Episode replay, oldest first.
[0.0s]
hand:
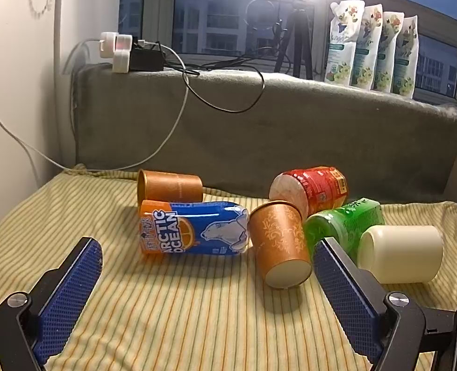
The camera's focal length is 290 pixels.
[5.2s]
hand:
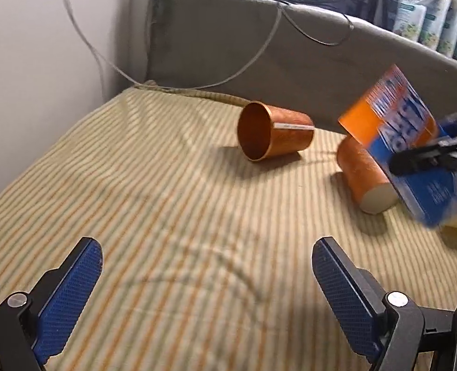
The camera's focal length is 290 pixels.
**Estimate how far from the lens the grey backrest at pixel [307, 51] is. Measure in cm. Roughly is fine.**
44 centimetres

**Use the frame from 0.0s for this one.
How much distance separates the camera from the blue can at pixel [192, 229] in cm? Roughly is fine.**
31 centimetres

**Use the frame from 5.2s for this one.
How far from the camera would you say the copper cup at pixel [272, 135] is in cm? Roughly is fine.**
31 centimetres

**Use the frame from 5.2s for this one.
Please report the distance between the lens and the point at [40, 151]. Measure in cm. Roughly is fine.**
34 centimetres

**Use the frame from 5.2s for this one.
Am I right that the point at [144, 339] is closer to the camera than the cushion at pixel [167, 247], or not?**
yes

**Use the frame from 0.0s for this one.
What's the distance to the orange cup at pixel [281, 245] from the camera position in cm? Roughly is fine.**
29 centimetres

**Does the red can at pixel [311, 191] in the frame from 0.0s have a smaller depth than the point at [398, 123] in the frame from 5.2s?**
no

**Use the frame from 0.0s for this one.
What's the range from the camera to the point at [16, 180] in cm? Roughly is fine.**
41 centimetres

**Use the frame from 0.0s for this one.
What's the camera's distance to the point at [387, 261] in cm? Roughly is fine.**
27 centimetres

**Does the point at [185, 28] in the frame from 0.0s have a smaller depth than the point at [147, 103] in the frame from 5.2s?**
no

